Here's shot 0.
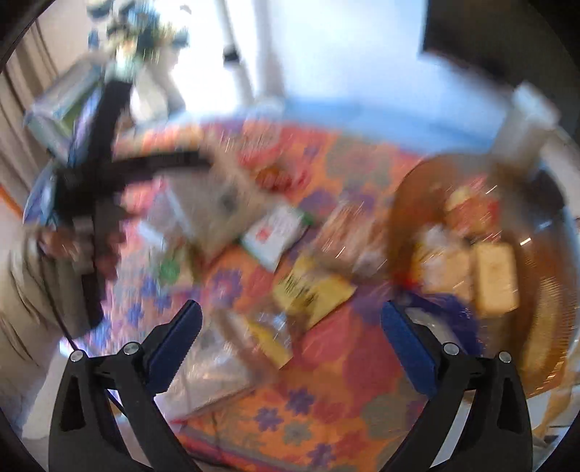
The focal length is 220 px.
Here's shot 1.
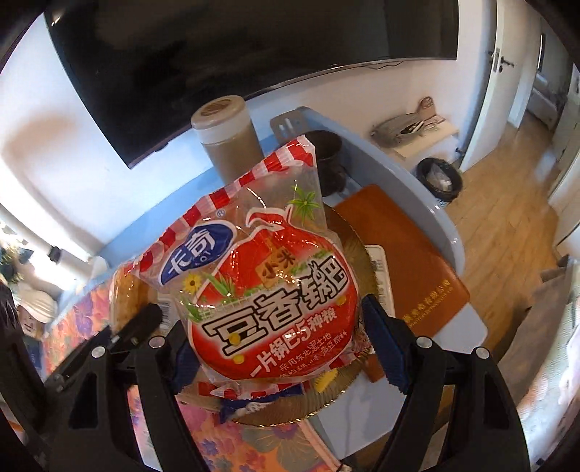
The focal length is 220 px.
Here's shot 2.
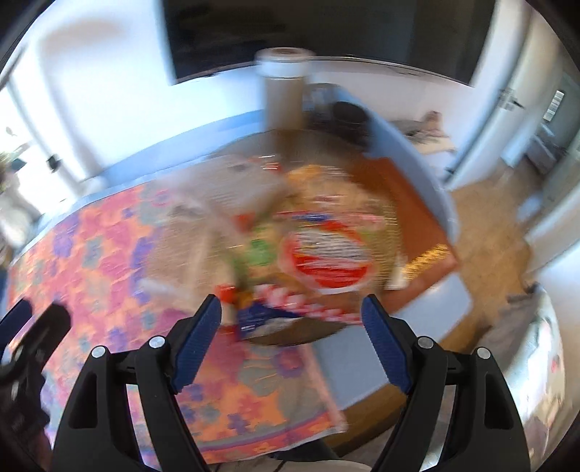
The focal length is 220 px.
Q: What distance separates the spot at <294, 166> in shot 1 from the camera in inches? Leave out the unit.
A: 4
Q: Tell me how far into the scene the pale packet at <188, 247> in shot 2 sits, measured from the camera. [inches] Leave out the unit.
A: 8
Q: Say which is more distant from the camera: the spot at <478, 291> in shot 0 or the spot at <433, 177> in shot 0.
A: spot at <433, 177> in shot 0
